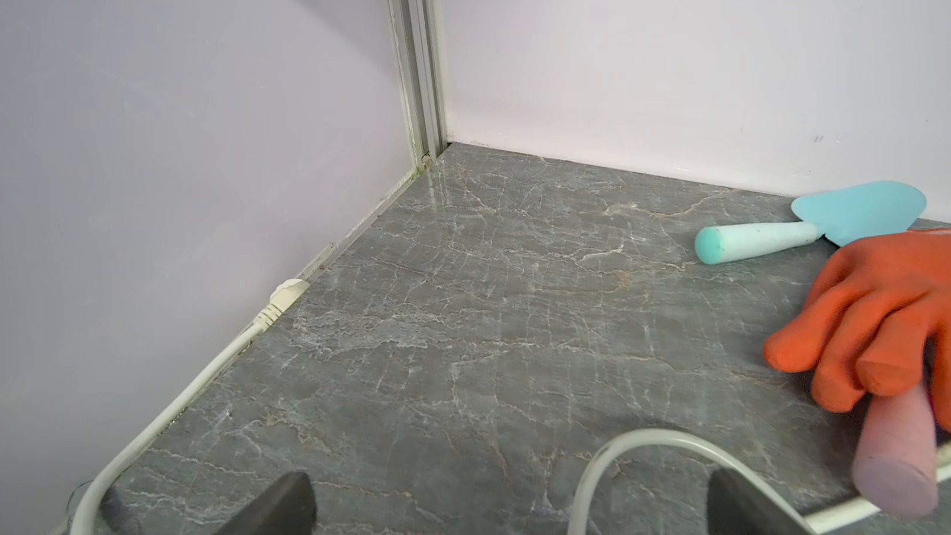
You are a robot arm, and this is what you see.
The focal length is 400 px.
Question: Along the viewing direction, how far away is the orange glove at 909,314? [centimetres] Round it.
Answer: I'd estimate 21 centimetres.

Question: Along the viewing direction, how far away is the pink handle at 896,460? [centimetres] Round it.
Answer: I'd estimate 16 centimetres.

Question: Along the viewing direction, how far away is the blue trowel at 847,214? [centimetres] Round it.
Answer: I'd estimate 32 centimetres.

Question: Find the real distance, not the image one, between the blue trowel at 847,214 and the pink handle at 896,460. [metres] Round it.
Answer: 0.23 metres

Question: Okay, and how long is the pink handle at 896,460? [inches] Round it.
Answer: It's about 2 inches long.

